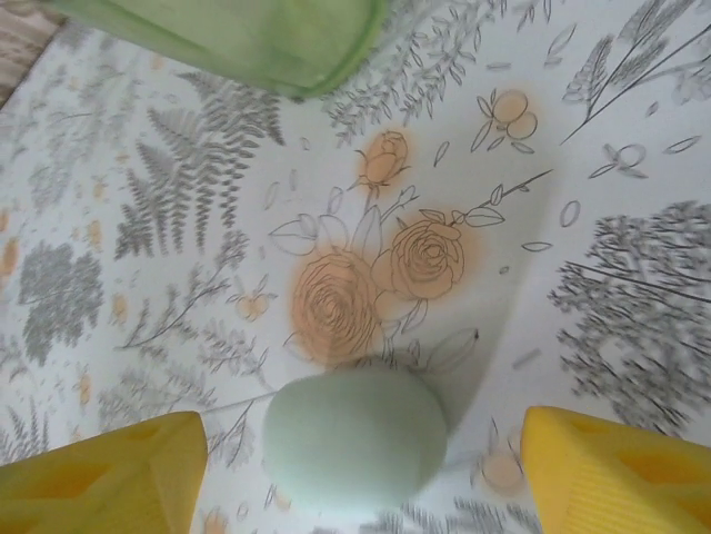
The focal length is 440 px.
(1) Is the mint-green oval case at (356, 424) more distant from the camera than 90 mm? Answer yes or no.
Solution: Yes
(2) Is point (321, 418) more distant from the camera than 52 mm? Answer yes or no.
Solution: Yes
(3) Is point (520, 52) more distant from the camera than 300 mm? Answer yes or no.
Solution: No
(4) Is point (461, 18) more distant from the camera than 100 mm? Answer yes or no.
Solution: Yes
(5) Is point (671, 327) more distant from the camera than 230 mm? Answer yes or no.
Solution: No
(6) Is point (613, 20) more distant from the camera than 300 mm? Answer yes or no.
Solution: No
